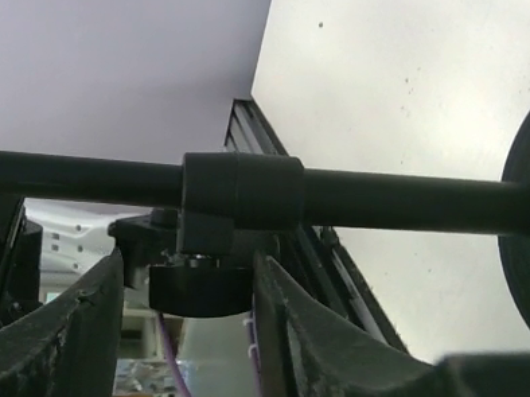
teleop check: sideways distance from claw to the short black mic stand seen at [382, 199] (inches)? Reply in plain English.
For the fingers to line up with the short black mic stand seen at [382, 199], the hand should shift 2.0 inches to the right.
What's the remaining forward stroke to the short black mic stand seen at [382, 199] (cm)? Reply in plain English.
For the fingertips to be even with the short black mic stand seen at [382, 199], the arm must advance 0.8 centimetres.
